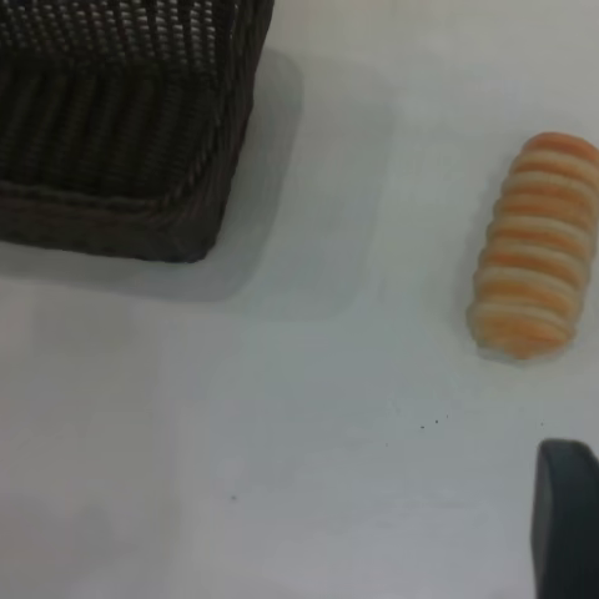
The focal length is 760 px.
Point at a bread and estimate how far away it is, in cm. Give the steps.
Location: (539, 243)
Endpoints: (510, 359), (570, 134)
Span in pixels = √((570 − 510)² + (359 − 134)²) = 233 px
Real span ≈ 14.4 cm
Depth = focal length × real span / span in pixels = 760 × 14.4 / 233 = 47.0 cm
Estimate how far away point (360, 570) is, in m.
0.408
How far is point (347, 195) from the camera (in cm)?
50.4
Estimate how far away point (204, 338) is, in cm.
46.7
